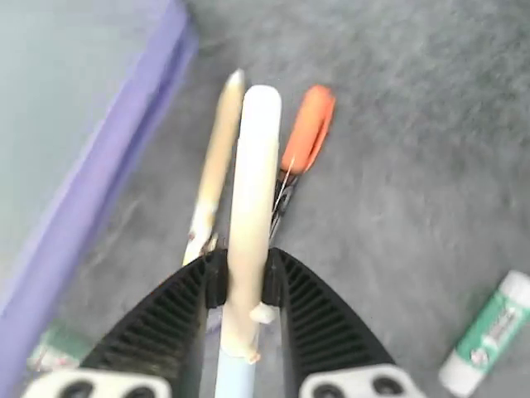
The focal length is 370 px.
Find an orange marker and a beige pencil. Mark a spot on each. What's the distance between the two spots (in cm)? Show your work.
Orange marker: pixel (308, 128), depth ≈ 17.7 cm
Beige pencil: pixel (216, 157), depth ≈ 18.4 cm
Difference across the image ≈ 4.7 cm
Depth difference = 18.4 - 17.7 = 0.7 cm
Distance = sqrt(difference across the image^2 + depth difference^2) = sqrt(4.7^2 + 0.7^2) = 4.8 cm
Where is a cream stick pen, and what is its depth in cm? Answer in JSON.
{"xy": [252, 165], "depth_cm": 12.3}
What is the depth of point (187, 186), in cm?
19.5
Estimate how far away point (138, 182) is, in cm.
19.3
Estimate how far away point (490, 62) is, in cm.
17.8
